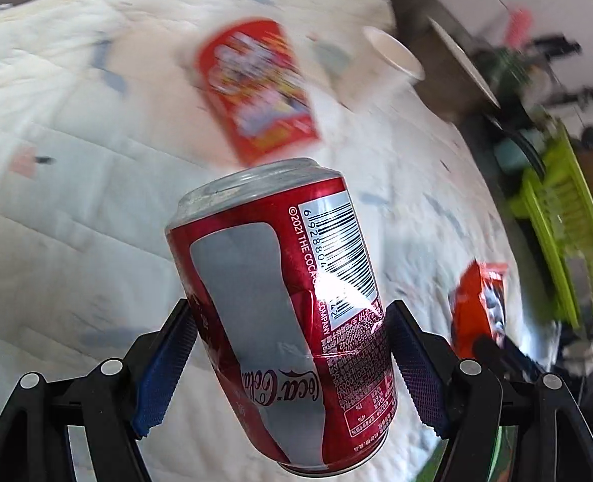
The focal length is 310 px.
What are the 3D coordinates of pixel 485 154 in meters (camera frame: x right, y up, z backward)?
(0.385, 0.169, -0.532)

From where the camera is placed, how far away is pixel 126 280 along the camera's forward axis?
0.564 feet

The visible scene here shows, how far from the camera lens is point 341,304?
9.1 centimetres

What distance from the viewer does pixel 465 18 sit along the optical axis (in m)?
0.438

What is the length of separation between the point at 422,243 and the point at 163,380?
296 mm

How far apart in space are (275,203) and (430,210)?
0.309 meters

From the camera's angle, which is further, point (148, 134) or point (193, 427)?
point (148, 134)

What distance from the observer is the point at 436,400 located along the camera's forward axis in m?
0.072

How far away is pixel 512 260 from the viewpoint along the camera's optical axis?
0.429m

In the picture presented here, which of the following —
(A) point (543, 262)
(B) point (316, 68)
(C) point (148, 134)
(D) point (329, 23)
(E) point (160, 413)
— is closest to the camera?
(E) point (160, 413)

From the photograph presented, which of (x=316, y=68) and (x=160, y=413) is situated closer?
(x=160, y=413)

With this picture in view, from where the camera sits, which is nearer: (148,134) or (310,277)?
(310,277)

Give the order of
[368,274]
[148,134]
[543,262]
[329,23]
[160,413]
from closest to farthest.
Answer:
1. [160,413]
2. [368,274]
3. [148,134]
4. [329,23]
5. [543,262]

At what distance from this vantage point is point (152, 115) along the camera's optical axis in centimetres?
21.2

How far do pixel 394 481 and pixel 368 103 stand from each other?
1.282ft

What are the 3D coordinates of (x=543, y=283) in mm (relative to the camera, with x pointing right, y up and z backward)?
(550, -103, -528)

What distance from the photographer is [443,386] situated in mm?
71

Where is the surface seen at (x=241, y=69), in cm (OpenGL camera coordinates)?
(-3.8, 11.7, -18.9)

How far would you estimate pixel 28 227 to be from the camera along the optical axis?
0.471 ft

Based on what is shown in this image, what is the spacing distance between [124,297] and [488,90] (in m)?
0.617

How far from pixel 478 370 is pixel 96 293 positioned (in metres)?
0.194

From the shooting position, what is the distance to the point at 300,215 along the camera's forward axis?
8.6 cm

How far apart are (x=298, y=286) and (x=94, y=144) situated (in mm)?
192
